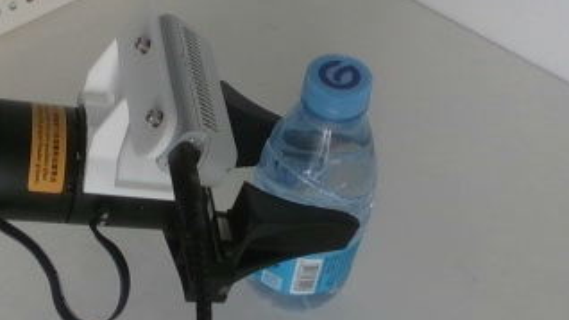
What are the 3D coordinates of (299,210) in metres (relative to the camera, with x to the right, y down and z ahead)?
(0.007, 0.023, 0.378)

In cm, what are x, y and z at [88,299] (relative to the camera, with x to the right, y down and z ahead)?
(-11.7, 8.4, 47.7)

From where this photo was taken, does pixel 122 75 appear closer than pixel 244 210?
Yes

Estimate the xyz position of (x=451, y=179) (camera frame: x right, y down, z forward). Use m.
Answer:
(0.115, 0.014, 0.573)

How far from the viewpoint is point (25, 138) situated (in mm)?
334

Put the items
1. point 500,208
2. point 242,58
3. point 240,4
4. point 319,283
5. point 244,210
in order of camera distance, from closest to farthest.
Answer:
1. point 244,210
2. point 319,283
3. point 500,208
4. point 242,58
5. point 240,4

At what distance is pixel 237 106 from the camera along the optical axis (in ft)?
1.360

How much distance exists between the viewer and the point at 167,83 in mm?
304

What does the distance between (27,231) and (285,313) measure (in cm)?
17.3

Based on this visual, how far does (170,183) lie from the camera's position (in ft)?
1.101

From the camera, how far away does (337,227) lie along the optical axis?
38.9 cm

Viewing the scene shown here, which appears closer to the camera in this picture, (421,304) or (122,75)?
(122,75)

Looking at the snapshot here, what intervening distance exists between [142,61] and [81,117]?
0.150ft

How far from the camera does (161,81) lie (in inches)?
12.00

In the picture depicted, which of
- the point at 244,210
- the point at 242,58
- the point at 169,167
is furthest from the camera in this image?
the point at 242,58

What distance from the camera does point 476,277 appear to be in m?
0.514

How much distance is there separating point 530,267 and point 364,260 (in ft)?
0.341

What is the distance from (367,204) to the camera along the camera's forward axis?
42.8 cm

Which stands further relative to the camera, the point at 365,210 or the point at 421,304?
the point at 421,304

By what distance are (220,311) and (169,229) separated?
125mm

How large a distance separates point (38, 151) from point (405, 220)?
280 millimetres

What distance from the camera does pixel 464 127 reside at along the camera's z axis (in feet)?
2.002

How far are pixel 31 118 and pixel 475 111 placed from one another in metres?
0.379
